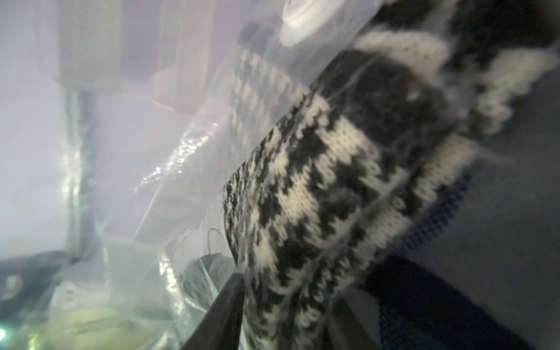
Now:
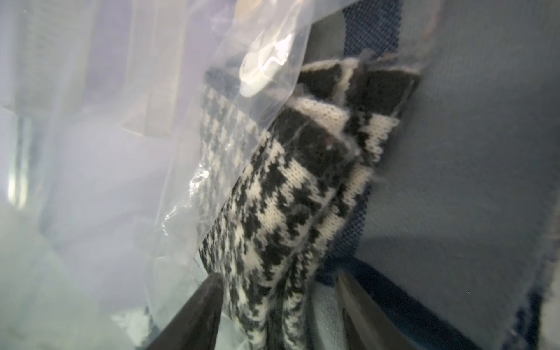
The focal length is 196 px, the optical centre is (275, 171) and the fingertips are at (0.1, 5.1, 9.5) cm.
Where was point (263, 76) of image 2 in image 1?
[318, 14]
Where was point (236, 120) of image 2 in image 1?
[269, 81]
